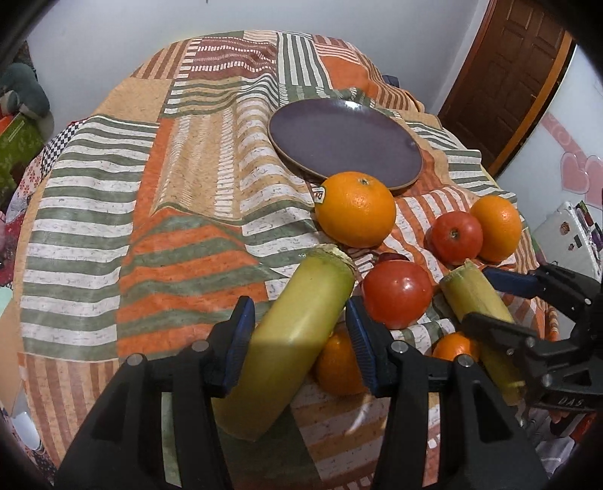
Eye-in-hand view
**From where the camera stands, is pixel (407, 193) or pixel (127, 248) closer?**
Pixel (127, 248)

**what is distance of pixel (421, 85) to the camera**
Around 1.481 meters

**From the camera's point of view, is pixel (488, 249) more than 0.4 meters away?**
No

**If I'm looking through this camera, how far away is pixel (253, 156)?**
Around 0.206 meters

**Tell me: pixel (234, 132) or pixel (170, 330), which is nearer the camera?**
Pixel (170, 330)

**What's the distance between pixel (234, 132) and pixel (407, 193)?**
Around 0.205 meters

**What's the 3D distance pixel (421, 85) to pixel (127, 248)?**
Around 2.256 meters

